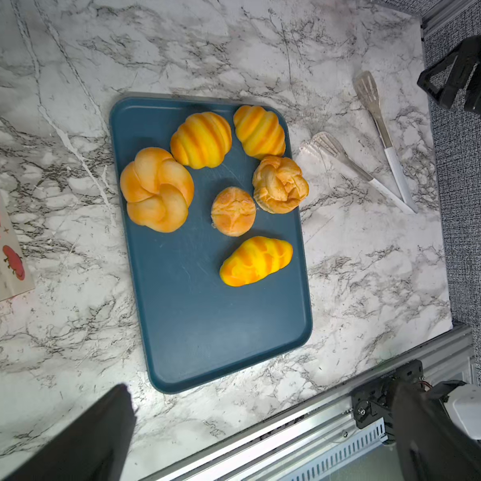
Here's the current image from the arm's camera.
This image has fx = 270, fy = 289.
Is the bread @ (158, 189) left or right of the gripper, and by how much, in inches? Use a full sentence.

The sideways correction needed to align the end effector with the bread @ (158, 189) is 4.9 in left.

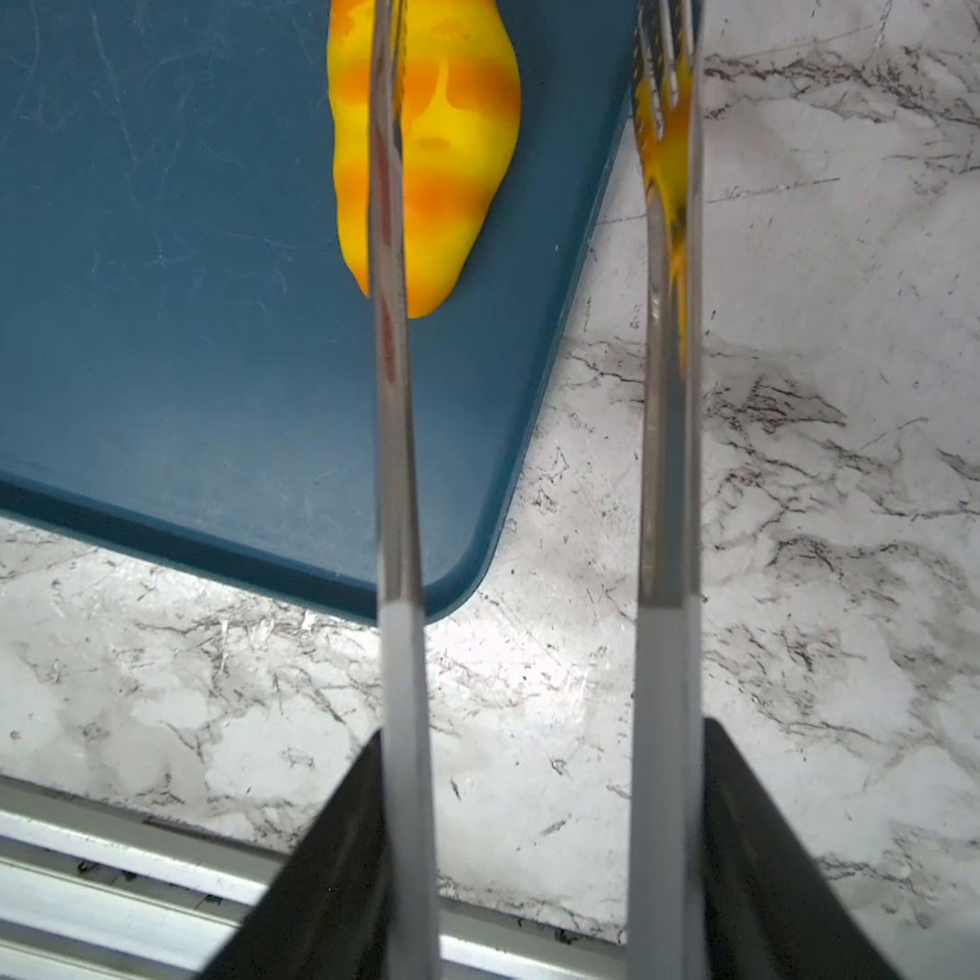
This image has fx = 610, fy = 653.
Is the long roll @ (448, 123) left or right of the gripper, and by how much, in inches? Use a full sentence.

The sideways correction needed to align the end effector with the long roll @ (448, 123) is 1.2 in left.

